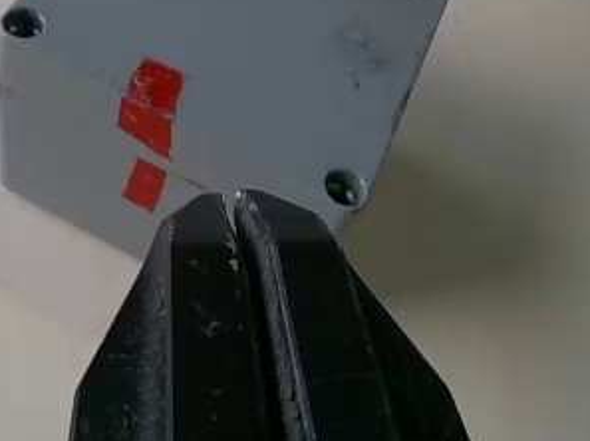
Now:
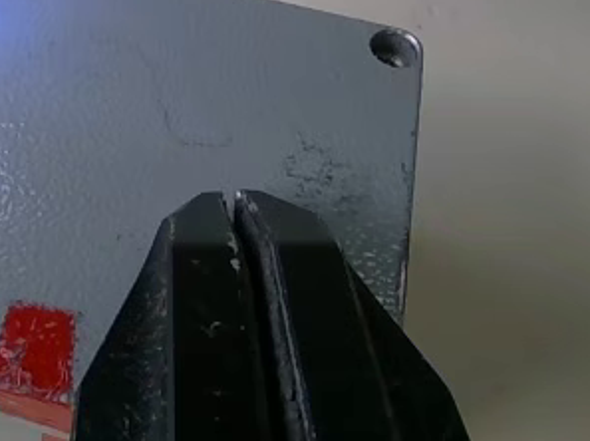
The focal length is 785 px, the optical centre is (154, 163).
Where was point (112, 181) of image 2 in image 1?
[221, 9]
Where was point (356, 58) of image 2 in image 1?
out of view
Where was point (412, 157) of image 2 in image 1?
[423, 45]
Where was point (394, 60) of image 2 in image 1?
out of view
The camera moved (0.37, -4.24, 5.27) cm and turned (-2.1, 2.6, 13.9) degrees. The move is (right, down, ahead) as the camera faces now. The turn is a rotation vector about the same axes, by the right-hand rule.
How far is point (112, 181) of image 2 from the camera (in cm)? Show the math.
Match in image 1: (221, 9)
Lens distortion: small
Without the rotation = (221, 9) rotated by (2.1, -2.6, -13.9) degrees = (143, -28)
Shift in y = -28 - 181 = -209 px
Pixels from centre = -28 - 163 = -191 px
Depth = (focal length × move down - pixels from centre × move ahead) / shift = (785 × (-4.24) - (-191) × 5.27) / (-209) = (-3328.4 - (-1006.57)) / (-209) = -2321.83 / (-209) = 11.1 cm
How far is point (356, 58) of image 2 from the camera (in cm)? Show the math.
Match in image 1: out of view, so can't triangulate
Depth by eye ≈ 12.5 cm
